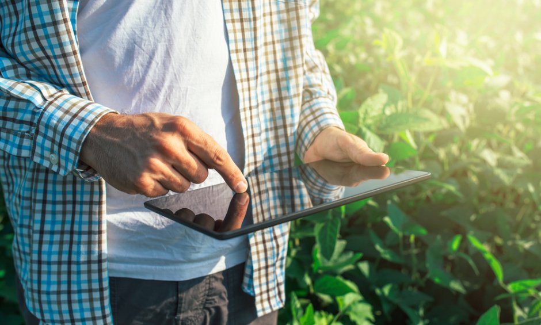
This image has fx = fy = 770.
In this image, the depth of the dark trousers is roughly 93.7 cm.
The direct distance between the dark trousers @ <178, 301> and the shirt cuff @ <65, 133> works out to 26.2 cm.
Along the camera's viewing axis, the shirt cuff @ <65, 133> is 79.9 cm out.
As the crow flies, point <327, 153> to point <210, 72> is 17.7 cm.
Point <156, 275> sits 91.9 cm from the camera.
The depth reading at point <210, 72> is 91.9 cm.
